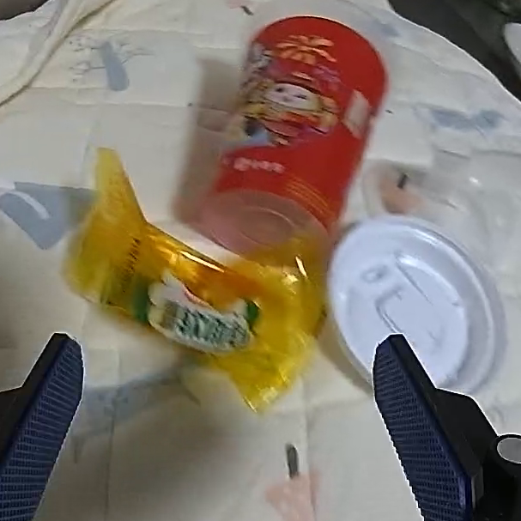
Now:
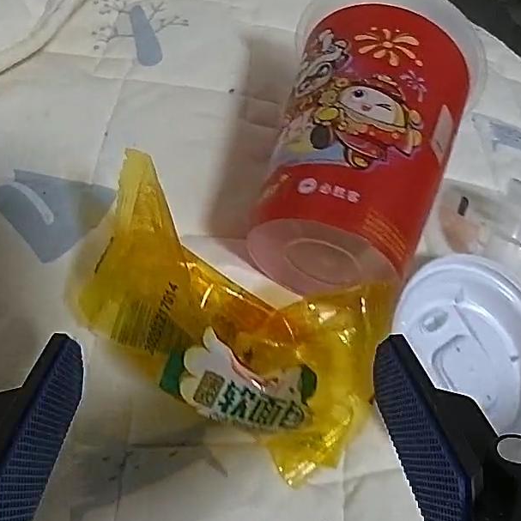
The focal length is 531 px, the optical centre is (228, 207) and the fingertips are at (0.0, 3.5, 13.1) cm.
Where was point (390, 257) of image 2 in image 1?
[315, 215]
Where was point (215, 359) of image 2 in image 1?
[172, 291]
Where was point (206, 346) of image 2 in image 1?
[164, 282]
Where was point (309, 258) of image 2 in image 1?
[253, 225]
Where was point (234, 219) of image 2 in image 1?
[196, 205]
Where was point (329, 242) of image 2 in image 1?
[265, 208]
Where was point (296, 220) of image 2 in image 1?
[236, 192]
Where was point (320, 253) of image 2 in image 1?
[260, 219]
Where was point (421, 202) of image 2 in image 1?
[343, 171]
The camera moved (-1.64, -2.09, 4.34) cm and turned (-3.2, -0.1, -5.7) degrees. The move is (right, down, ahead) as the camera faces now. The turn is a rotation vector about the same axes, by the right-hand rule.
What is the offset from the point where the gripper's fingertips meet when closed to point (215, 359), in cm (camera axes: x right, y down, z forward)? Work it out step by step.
In image 1: (172, 291)
Lens distortion: small
Without the rotation = (172, 291) rotated by (3.2, 0.1, 5.7) degrees = (167, 255)
Parallax in y = 255 - 359 = -104 px
Pixels from centre = 255 - 207 = 48 px
Depth = (focal length * move down - pixels from centre * move ahead) / parallax = (531 * (-2.09) - 48 * 4.34) / (-104) = (-1109.79 - 208.32) / (-104) = -1318.11 / (-104) = 12.7 cm
Right of the camera = (x - centre x) * depth / focal length = (215 - 228) * 12.7 / 531 = -0.3 cm
Down from the camera = (y - centre y) * depth / focal length = (359 - 207) * 12.7 / 531 = 3.6 cm
From the fingertips = (right, down, depth) - fingertips = (-0.3, 3.6, 12.7) - (0.0, 3.5, 13.1) = (-0.3, 0.1, -0.4) cm
Would the fingertips close on that exact spot? yes
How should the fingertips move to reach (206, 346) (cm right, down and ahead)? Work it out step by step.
In image 1: (164, 282)
Lens distortion: small
Without the rotation = (164, 282) rotated by (3.2, 0.1, 5.7) degrees = (160, 245)
Parallax in y = 245 - 346 = -101 px
Pixels from centre = 245 - 207 = 38 px
Depth = (focal length * move down - pixels from centre * move ahead) / parallax = (531 * (-2.09) - 38 * 4.34) / (-101) = (-1109.79 - 164.92) / (-101) = -1274.71 / (-101) = 12.6 cm
Right of the camera = (x - centre x) * depth / focal length = (206 - 228) * 12.6 / 531 = -0.5 cm
Down from the camera = (y - centre y) * depth / focal length = (346 - 207) * 12.6 / 531 = 3.3 cm
From the fingertips = (right, down, depth) - fingertips = (-0.5, 3.3, 12.6) - (0.0, 3.5, 13.1) = (-0.5, -0.2, -0.5) cm
Would the fingertips close on that exact spot? yes
